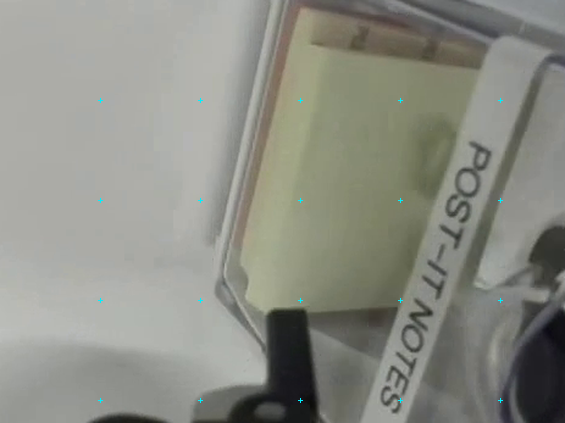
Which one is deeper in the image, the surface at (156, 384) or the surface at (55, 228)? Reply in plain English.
I think the surface at (156, 384).
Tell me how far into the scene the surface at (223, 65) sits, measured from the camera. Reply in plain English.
The depth is 27.5 cm.
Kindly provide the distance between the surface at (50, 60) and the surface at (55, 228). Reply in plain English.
approx 5.5 cm
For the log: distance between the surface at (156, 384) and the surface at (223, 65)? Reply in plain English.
Roughly 12.2 cm.
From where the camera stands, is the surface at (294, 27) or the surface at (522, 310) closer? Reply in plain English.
The surface at (522, 310).
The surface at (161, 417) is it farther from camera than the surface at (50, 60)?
yes
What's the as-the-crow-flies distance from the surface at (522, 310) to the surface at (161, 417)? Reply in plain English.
That's roughly 19.8 cm.
